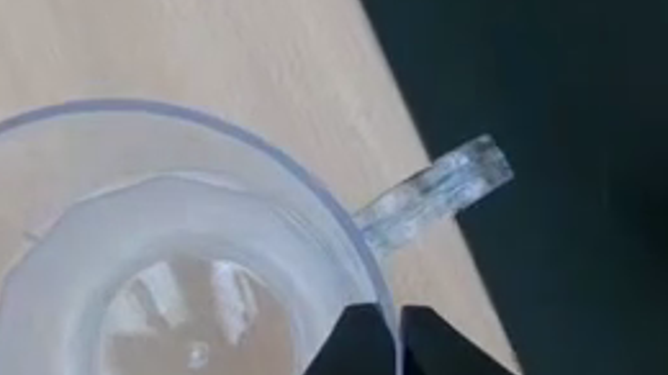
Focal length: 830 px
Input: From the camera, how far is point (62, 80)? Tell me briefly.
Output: Depth: 217 mm.
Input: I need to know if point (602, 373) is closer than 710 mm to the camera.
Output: yes
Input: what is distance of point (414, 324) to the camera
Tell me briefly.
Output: About 98 mm.
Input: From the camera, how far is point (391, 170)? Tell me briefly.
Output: The camera is 215 mm from point (391, 170).
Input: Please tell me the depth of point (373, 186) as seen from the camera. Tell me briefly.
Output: Around 214 mm.
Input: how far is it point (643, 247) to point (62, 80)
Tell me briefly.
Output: About 256 mm apart.
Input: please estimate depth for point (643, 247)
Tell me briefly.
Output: About 361 mm from the camera.
